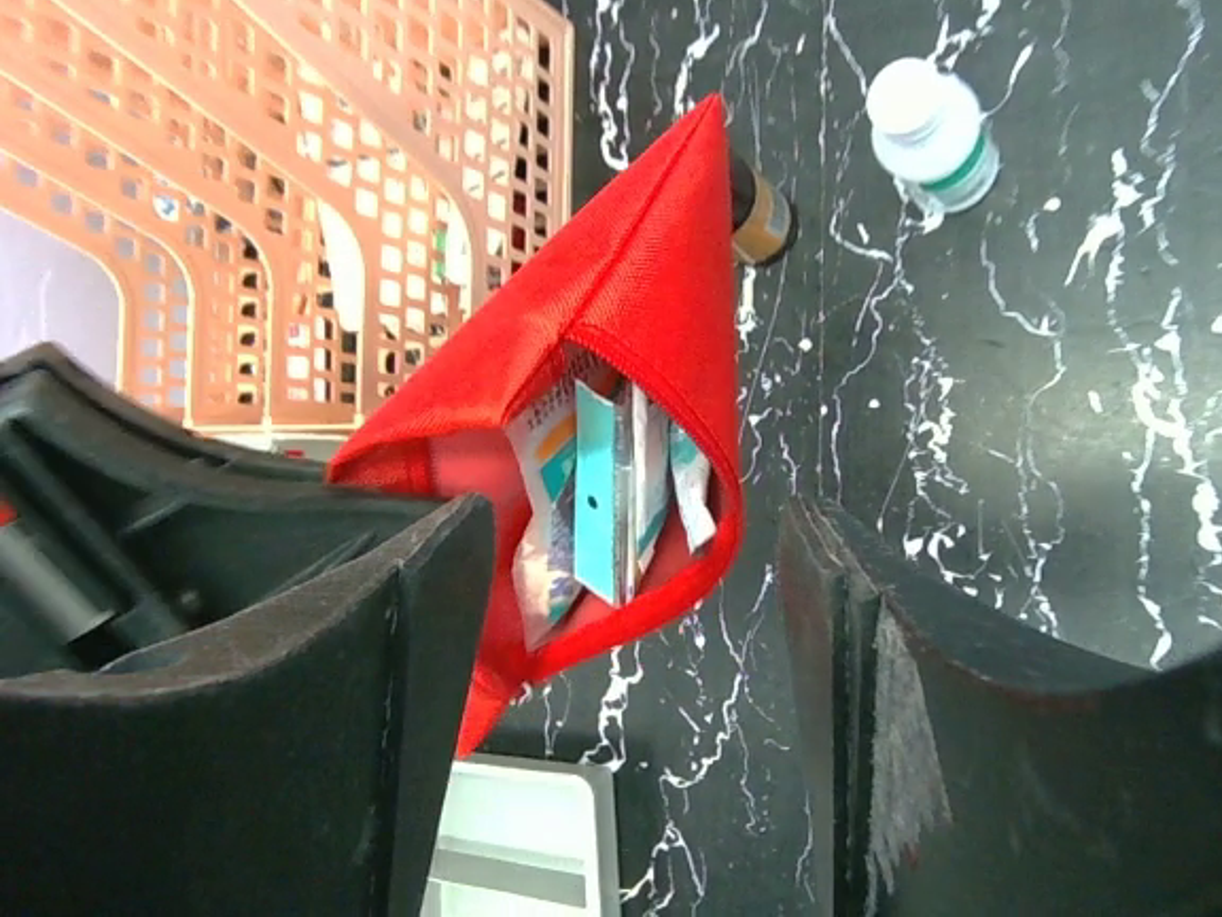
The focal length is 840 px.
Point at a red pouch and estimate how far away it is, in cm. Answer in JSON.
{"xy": [633, 281], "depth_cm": 21.5}
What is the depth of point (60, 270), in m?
0.60
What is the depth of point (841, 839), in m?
0.10
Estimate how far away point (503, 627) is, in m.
0.27
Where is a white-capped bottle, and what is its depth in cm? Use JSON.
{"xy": [930, 132], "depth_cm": 33.6}
